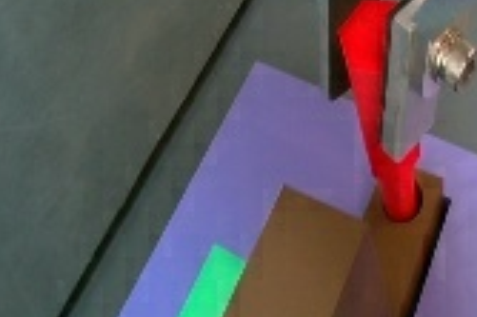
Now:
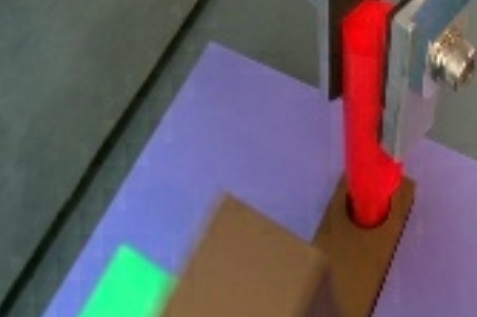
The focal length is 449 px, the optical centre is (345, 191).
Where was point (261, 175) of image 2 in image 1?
[311, 182]
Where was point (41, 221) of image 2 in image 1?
[98, 227]
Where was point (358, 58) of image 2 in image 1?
moved
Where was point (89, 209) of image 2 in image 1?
[140, 215]
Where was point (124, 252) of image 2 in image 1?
[218, 251]
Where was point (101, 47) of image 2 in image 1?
[147, 65]
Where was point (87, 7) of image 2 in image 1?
[134, 28]
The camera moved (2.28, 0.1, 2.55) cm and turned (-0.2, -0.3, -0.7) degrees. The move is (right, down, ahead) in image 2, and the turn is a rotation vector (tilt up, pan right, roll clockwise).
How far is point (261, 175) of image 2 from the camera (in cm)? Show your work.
Same point in image 1: (311, 182)
Lens distortion: small
Corrected for the turn = (311, 182) rotated by (0.2, 0.3, 0.7) degrees = (313, 180)
Shift in x = 313 − 261 = 52 px
Pixels from centre = 313 − 345 = -32 px
Depth = (focal length × move right − pixels from centre × move ahead) ÷ shift = (449 × 2.28 − (-32) × 2.55) ÷ 52 = (1023.72 − (-81.6)) ÷ 52 = 1105.32 ÷ 52 = 21.3 cm
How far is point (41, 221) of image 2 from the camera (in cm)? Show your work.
Same point in image 1: (98, 227)
Lens distortion: small, but non-square pixels can throw off triangulation
Depth ≈ 27.0 cm
